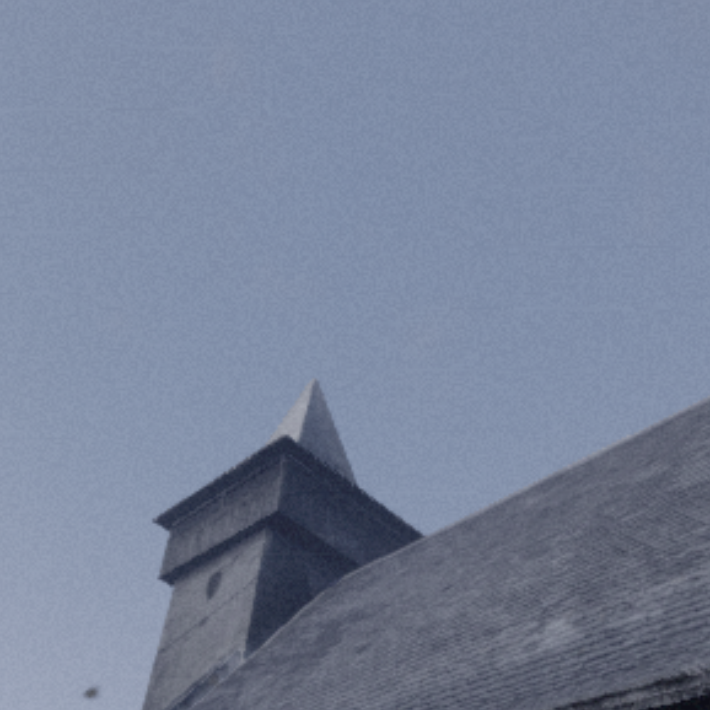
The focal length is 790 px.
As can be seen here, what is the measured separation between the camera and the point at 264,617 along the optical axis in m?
13.4

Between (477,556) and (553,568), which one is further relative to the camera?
(477,556)

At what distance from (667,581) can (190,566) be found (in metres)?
11.7

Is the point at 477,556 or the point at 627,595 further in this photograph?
the point at 477,556

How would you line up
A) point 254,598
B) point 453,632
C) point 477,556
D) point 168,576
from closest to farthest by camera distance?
1. point 453,632
2. point 477,556
3. point 254,598
4. point 168,576

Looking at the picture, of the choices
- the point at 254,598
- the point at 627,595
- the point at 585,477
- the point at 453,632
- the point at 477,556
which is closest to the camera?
the point at 627,595

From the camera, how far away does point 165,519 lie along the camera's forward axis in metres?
17.3

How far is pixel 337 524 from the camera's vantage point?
15.7 metres

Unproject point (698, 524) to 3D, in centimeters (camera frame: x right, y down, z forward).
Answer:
(291, 154, 700)

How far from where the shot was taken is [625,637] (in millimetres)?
5619

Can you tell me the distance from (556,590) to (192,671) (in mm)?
8566

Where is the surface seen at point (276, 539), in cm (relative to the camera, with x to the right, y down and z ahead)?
(-157, 367, 1474)

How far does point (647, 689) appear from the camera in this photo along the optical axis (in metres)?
4.38

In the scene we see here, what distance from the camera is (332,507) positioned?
15834 millimetres

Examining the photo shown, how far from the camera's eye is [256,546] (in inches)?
573

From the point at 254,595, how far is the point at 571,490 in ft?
19.5

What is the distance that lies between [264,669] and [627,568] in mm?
6309

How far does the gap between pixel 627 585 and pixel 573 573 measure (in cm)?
108

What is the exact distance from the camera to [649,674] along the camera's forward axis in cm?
475

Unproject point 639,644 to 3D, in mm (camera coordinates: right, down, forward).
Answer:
(1901, 2018, 5384)

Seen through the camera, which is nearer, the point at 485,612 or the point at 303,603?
the point at 485,612

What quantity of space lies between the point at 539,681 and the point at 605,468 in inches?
226

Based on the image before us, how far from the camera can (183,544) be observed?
16.4m
